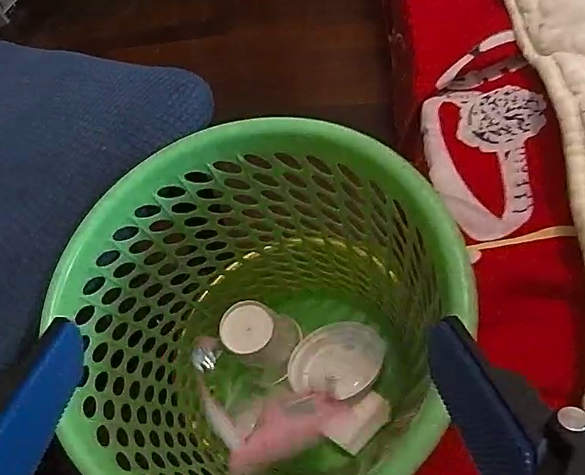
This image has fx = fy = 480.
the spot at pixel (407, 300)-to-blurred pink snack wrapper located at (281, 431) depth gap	0.061 metres
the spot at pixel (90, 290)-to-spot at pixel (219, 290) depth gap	0.129 metres
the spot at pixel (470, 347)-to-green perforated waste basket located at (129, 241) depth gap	0.250 metres
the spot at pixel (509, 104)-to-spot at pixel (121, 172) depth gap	0.065 metres
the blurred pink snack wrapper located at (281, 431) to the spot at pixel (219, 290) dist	0.150 metres
